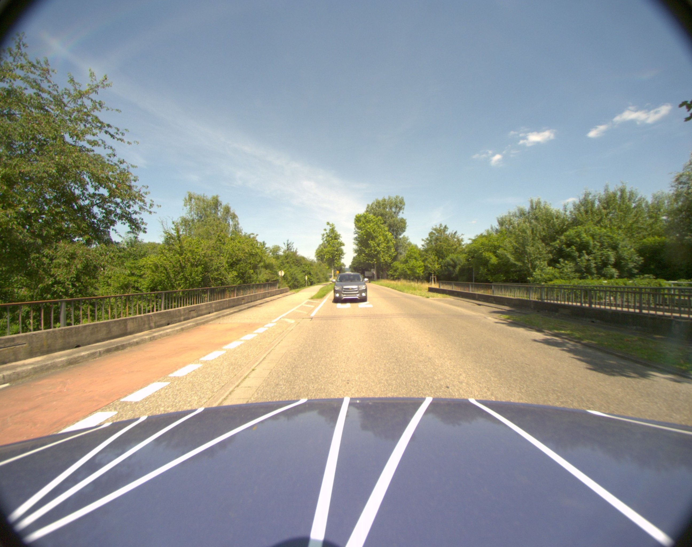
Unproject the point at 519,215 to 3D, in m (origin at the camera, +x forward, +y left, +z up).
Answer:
(29.97, -21.25, 7.42)

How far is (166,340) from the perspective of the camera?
243 inches

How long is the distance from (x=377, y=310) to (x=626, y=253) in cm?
2299

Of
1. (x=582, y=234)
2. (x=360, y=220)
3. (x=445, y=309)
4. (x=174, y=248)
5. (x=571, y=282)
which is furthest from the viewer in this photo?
(x=360, y=220)

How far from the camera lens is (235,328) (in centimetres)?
756

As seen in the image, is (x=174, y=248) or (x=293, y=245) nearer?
(x=174, y=248)

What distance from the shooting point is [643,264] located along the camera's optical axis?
21.0 meters

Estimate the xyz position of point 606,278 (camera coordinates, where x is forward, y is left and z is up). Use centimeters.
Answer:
(1955, -2088, -17)

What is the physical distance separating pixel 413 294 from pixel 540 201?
22.1 m

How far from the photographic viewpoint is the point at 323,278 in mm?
64100

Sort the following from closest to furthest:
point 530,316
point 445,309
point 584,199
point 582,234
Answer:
1. point 530,316
2. point 445,309
3. point 582,234
4. point 584,199

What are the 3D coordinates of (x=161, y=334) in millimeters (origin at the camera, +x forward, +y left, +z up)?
(6557, 5012, -1567)

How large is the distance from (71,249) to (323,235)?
1421 inches

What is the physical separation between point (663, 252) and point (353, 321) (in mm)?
29040

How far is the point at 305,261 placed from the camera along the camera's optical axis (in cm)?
4263

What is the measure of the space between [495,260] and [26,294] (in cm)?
3278

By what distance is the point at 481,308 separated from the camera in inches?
459

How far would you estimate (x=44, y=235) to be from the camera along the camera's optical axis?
22.8 ft

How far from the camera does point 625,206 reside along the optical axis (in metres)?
22.6

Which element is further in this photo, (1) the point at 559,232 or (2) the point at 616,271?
(1) the point at 559,232

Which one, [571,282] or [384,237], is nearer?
[571,282]

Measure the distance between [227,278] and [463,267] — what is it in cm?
3436

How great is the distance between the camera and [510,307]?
1042 cm
